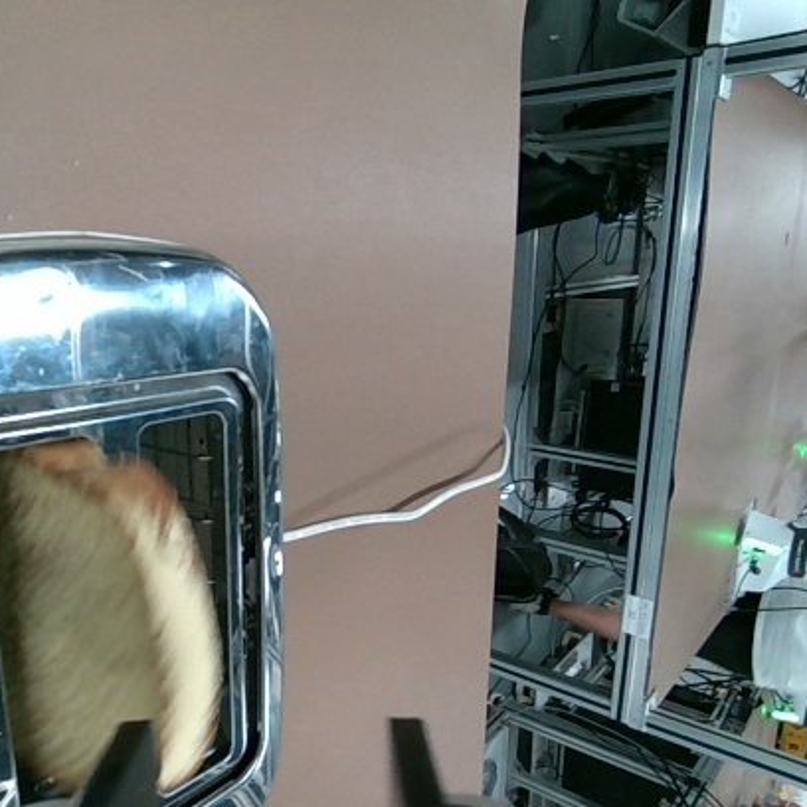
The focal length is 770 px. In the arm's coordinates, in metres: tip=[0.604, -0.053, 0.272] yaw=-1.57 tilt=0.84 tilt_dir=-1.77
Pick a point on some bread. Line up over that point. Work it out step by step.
Bread: at (101, 633)
Spot straight below the gripper: (86, 649)
Offset right in the image ≈ 0.004 m
Offset up in the image ≈ 0.004 m
Image right, in the arm's axes = (cos(yaw), sin(yaw)) = (cos(-1.57), sin(-1.57)) = (0.001, -1.000)
Image up, in the arm's axes = (-sin(yaw), cos(yaw)) = (1.000, 0.001)
Move = offset right × image right + offset up × image up = 0.004 × (0.001, -1.000) + 0.004 × (1.000, 0.001) = (0.004, -0.004) m
New position = tip + move = (0.604, -0.053) + (0.004, -0.004) = (0.608, -0.057) m
Length of the move = √(0.004² + (-0.004)²) = 0.006 m
Lined up already (within 0.02 m)? 0.006 < 0.02, so yes
